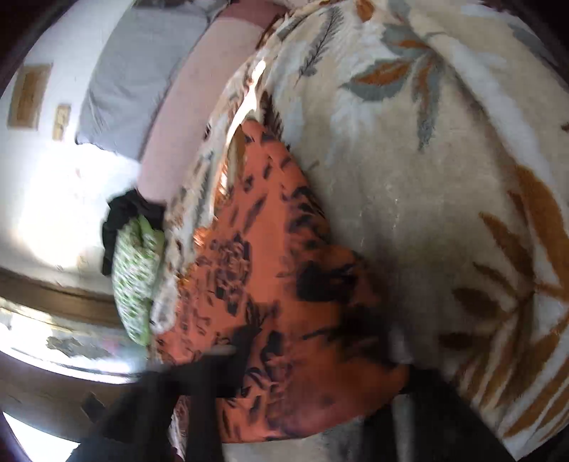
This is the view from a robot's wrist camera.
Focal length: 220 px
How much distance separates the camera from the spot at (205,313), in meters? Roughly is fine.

0.21 meters

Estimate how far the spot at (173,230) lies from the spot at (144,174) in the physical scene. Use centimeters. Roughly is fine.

22 centimeters

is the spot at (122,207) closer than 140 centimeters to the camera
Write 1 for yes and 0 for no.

1

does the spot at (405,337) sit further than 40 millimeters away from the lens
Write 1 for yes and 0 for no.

1

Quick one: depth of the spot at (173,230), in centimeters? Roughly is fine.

60 centimeters

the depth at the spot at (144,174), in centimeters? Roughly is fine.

56 centimeters

